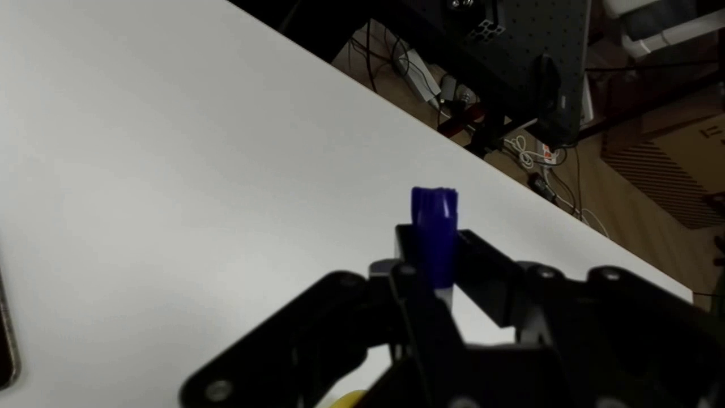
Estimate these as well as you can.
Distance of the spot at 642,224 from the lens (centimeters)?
205.6 centimeters
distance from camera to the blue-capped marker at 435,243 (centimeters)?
15.6 centimeters
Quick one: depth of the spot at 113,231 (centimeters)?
30.2 centimeters
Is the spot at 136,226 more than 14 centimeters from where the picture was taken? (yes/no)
Yes
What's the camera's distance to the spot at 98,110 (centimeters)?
31.7 centimeters
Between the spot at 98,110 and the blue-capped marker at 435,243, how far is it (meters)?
0.293 meters
